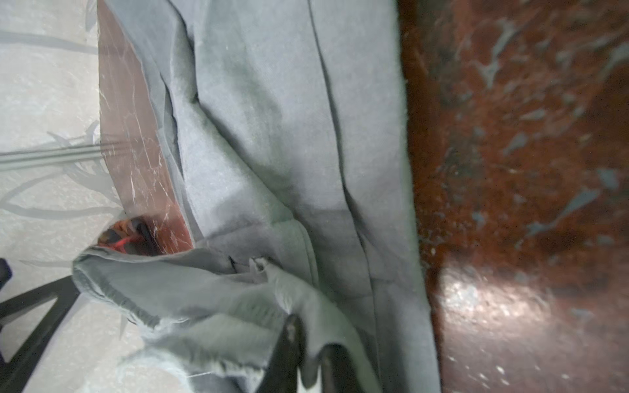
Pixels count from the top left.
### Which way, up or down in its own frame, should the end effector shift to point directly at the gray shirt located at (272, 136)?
up

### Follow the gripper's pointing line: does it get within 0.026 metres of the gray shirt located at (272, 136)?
no

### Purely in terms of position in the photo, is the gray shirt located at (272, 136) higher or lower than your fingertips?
higher

